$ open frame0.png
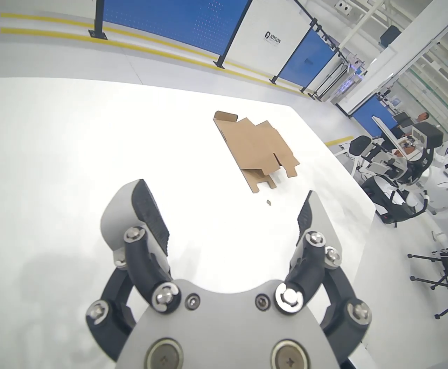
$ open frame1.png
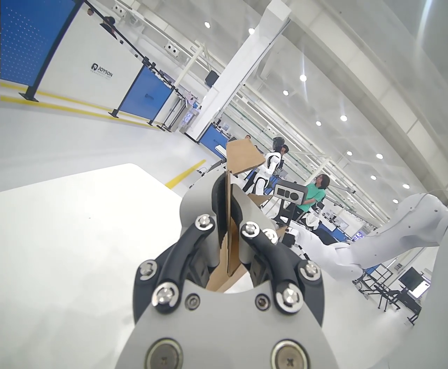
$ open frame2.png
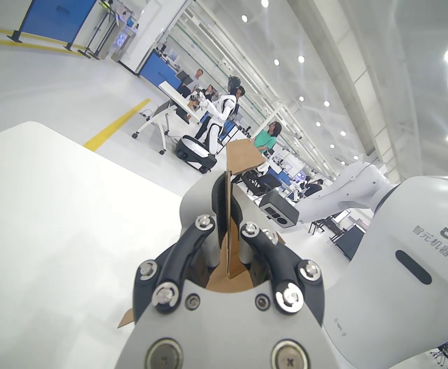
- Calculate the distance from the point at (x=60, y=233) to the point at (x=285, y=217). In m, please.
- 0.41 meters.
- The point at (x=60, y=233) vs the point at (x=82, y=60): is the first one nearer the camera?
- Yes.
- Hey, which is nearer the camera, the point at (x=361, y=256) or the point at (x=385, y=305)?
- The point at (x=385, y=305).
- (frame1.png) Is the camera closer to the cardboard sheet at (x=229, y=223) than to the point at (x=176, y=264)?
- No.
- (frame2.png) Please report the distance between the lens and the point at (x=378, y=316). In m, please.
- 0.30 meters.
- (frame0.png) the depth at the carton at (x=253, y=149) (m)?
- 0.37 meters.
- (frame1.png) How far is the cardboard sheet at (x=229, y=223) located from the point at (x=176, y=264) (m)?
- 0.05 meters.
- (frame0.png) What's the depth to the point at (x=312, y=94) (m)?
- 4.22 meters.
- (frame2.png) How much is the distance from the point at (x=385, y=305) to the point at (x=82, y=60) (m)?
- 4.63 meters.
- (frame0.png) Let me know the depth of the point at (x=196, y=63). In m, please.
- 2.05 meters.
